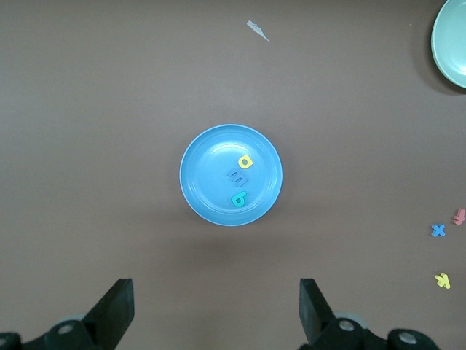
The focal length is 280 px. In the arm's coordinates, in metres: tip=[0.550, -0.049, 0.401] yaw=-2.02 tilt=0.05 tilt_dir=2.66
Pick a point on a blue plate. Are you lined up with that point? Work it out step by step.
Blue plate: pixel (230, 169)
Spot straight below the gripper: (230, 181)
Error right in the picture ≈ 0.001 m
Error up in the picture ≈ 0.024 m
Picture right, in the arm's axes = (cos(yaw), sin(yaw)) = (cos(-2.02), sin(-2.02)) = (-0.434, -0.901)
Picture up, in the arm's axes = (-sin(yaw), cos(yaw)) = (0.901, -0.434)
Move = error right * picture right + error up * picture up = 0.001 * (-0.434, -0.901) + 0.024 * (0.901, -0.434) = (0.021, -0.011) m
Target = tip + move = (0.550, -0.049) + (0.021, -0.011) = (0.571, -0.060) m
Length of the move = sqrt(0.021^2 + (-0.011)^2) = 0.024 m
Lined up (within 0.02 m)? 0.024 >= 0.02, so no
